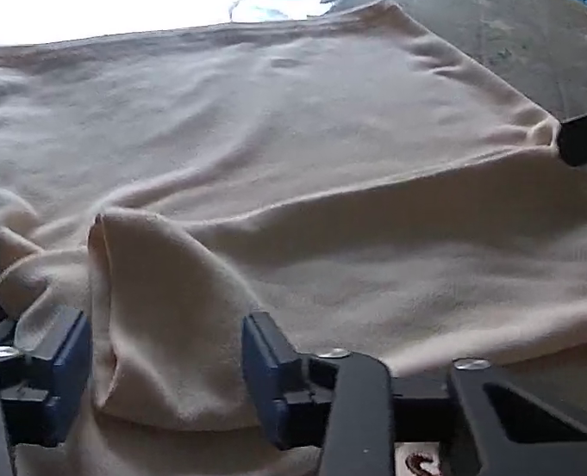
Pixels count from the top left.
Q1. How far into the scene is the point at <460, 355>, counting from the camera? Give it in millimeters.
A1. 197 millimeters

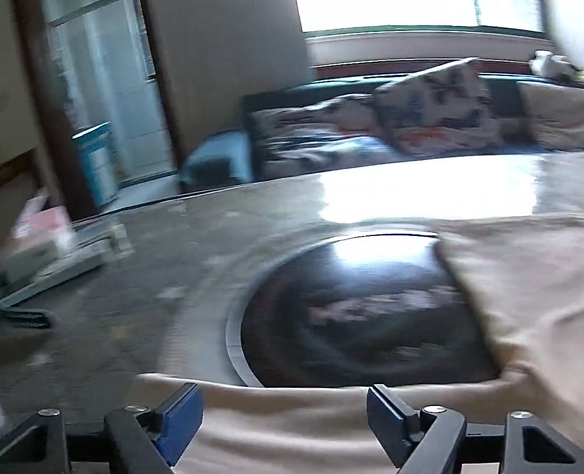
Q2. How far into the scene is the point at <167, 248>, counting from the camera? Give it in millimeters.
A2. 438 millimeters

